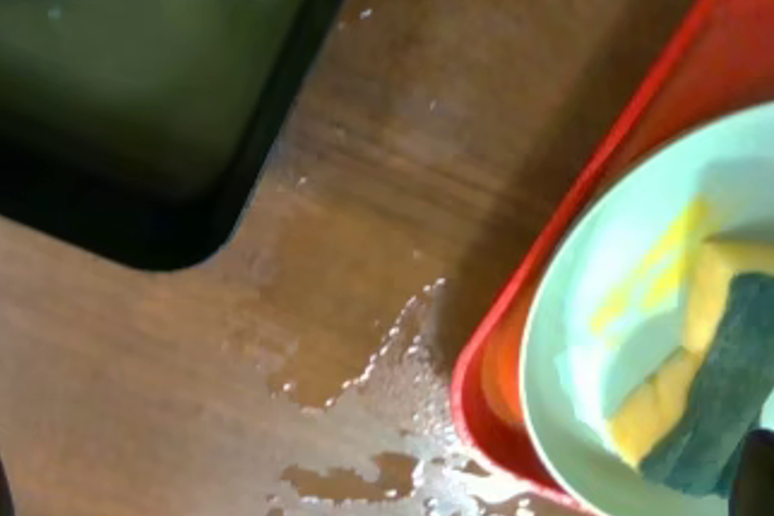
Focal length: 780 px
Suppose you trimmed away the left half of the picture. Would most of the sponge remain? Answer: yes
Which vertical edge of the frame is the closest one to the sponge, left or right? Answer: right
